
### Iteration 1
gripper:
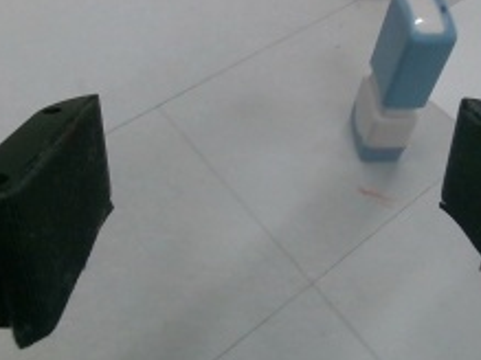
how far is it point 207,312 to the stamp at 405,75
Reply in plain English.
The vector from point 207,312 to the stamp at 405,75 has a length of 3.7 inches.
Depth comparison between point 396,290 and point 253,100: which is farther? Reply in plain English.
From the camera's viewpoint, the farther of point 396,290 and point 253,100 is point 253,100.
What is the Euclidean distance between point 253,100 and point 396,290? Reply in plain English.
The segment joining point 253,100 and point 396,290 has a length of 3.6 inches.
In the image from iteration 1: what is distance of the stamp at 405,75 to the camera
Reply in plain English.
The distance from the camera to the stamp at 405,75 is 5.6 inches.
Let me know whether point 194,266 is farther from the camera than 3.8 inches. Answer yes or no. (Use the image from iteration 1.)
Yes

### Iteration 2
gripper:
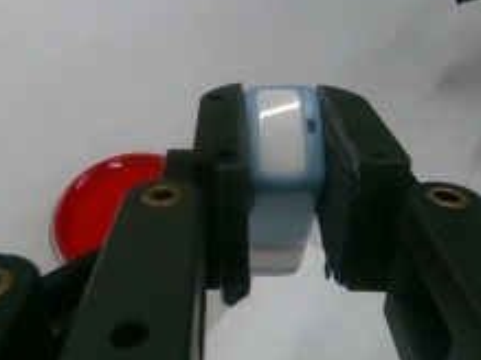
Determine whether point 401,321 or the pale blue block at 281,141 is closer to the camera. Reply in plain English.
Of point 401,321 and the pale blue block at 281,141, the lower depth value goes to point 401,321.
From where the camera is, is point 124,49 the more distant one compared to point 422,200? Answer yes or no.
Yes
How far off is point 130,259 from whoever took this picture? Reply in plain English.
The range from the camera to point 130,259 is 2.5 inches.
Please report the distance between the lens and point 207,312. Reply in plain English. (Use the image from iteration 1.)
The picture puts point 207,312 at a depth of 5.8 inches.

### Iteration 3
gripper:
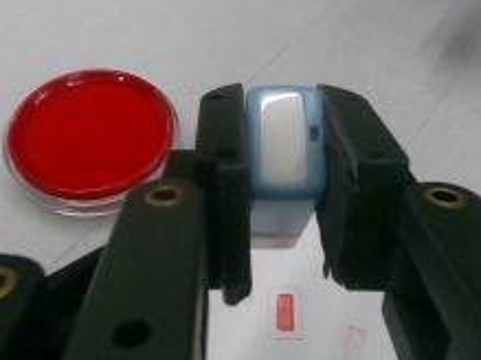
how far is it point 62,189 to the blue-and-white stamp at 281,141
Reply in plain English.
The distance from point 62,189 to the blue-and-white stamp at 281,141 is 5.2 inches.
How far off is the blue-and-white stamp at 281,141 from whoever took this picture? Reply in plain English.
The blue-and-white stamp at 281,141 appears at a camera distance of 4.0 inches.
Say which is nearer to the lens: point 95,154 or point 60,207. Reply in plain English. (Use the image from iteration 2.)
When point 95,154 and point 60,207 are compared by distance to the camera, the closer is point 60,207.
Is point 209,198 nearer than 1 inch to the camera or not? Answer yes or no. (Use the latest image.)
No
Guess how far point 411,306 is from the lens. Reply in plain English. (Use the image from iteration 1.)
The depth of point 411,306 is 5.9 inches.
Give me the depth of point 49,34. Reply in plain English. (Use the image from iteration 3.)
From the look of it, point 49,34 is 10.8 inches from the camera.
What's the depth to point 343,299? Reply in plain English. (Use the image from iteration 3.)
Seen from the camera, point 343,299 lies at a depth of 7.9 inches.
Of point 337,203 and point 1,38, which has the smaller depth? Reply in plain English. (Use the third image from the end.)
The nearer to the camera, of point 337,203 and point 1,38, is point 337,203.
